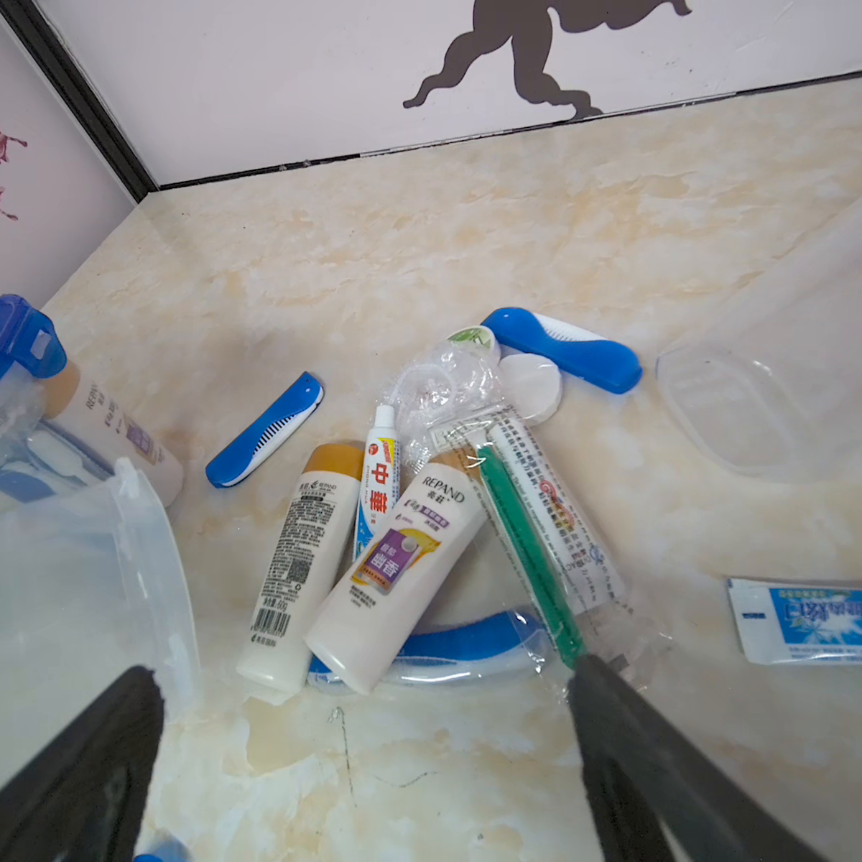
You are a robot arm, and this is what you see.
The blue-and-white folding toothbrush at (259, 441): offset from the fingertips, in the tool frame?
Left: 7.4 centimeters, down: 7.5 centimeters and forward: 22.6 centimeters.

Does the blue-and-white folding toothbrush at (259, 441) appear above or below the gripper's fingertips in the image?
Above.

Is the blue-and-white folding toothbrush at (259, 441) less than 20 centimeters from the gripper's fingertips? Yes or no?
No.

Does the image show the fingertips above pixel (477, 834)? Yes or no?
Yes.

